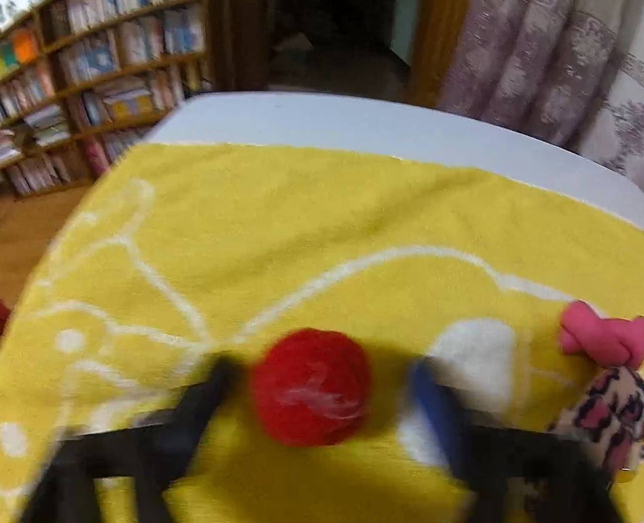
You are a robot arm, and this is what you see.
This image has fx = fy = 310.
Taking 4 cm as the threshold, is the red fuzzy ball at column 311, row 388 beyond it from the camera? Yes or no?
Yes
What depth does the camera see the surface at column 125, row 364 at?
About 10.9 cm
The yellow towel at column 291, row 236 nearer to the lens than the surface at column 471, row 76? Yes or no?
Yes
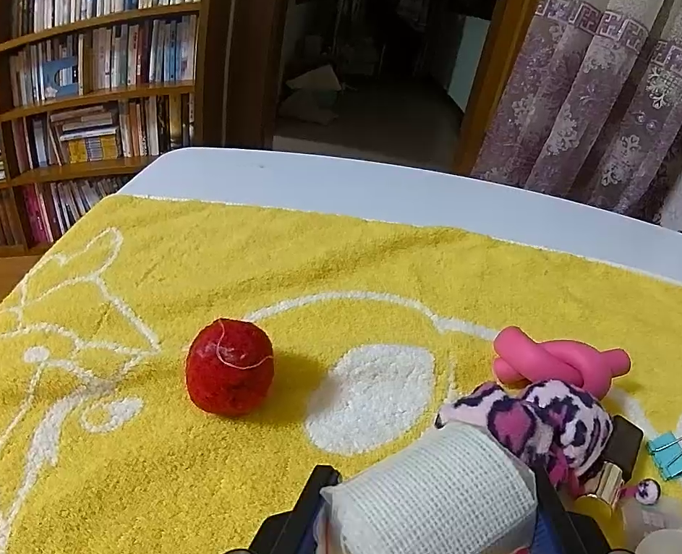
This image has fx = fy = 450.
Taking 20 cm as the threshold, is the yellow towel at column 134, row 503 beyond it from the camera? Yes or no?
No
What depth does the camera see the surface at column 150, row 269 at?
About 27.7 cm
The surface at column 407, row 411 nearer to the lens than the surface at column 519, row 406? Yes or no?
No
